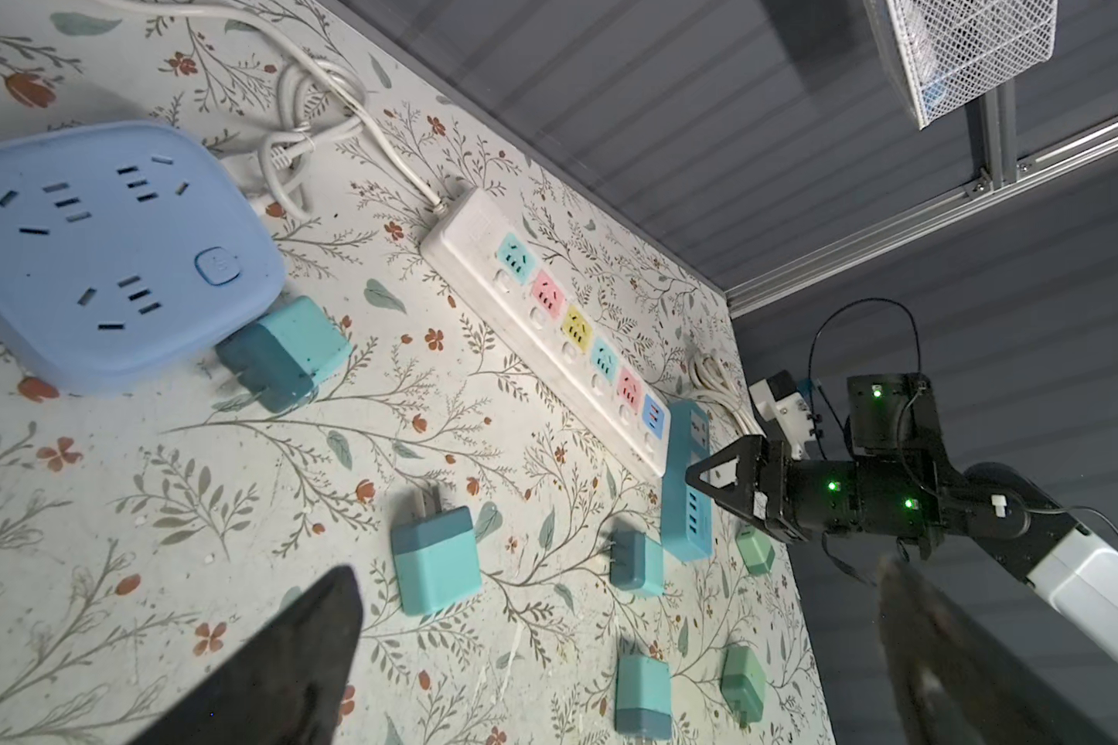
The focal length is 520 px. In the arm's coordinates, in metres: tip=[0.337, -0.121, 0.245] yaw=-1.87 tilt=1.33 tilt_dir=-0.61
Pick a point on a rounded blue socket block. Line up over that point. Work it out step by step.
Rounded blue socket block: at (100, 250)
Spot straight below the gripper: (148, 703)
Error right in the image ~ -0.097 m
Error up in the image ~ 0.133 m
Image right, in the arm's axes = (cos(yaw), sin(yaw)) = (cos(-1.87), sin(-1.87)) = (-0.295, -0.956)
Image up, in the arm's axes = (-sin(yaw), cos(yaw)) = (0.956, -0.295)
Move = error right * image right + error up * image up = -0.097 * (-0.295, -0.956) + 0.133 * (0.956, -0.295) = (0.156, 0.053) m
Target = tip + move = (0.337, -0.121) + (0.156, 0.053) = (0.493, -0.068) m
Distance to move = sqrt(0.156**2 + 0.053**2) = 0.165 m
Lined up before moving (within 0.02 m)? 0.165 >= 0.02, so no
